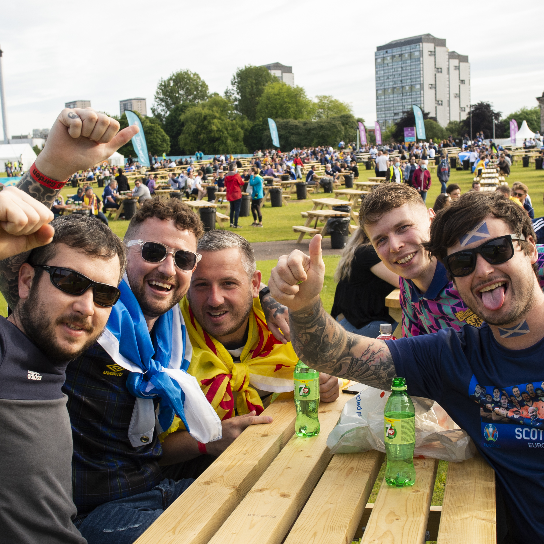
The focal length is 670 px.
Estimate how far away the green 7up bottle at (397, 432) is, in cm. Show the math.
Endpoints: (400, 377), (399, 487)
Actual size ≈ 38.5 cm
Apparent size = sqrt((400 - 399)^2 + (487 - 377)^2) = 110 px
Distance = focal length * actual size / apparent size = 670 * 38.5 / 110 = 234.5 cm
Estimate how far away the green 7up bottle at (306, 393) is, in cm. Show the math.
Endpoints: (303, 362), (304, 436)
Actual size ≈ 32.8 cm
Apparent size = sqrt((304 - 303)^2 + (436 - 362)^2) = 74 px
Distance = focal length * actual size / apparent size = 670 * 32.8 / 74 = 297.0 cm
